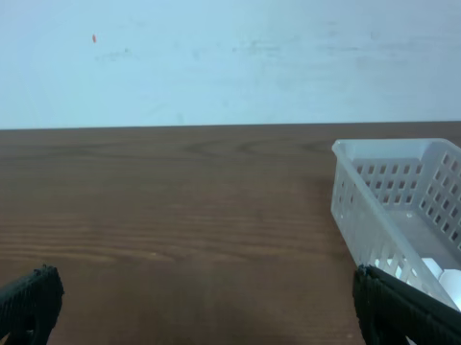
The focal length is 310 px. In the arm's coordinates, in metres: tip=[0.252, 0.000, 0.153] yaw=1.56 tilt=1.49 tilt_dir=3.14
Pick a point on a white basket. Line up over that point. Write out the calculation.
White basket: at (394, 187)
Where the gripper would land: below the picture
Offset right in the picture: about 0.218 m
Offset up in the picture: about 0.237 m
Picture right, in the arm's axes = (cos(yaw), sin(yaw)) = (cos(1.56), sin(1.56)) = (0.011, 1.000)
Picture up, in the arm's axes = (-sin(yaw), cos(yaw)) = (-1.000, 0.011)
Move = offset right * picture right + offset up * picture up = 0.218 * (0.011, 1.000) + 0.237 * (-1.000, 0.011) = (-0.235, 0.221) m
Goal = tip + move = (0.252, 0.000) + (-0.235, 0.221) = (0.017, 0.221) m
Distance to move = sqrt((-0.235)^2 + 0.221^2) = 0.323 m
Lined up already (within 0.02 m)? 0.323 >= 0.02, so no
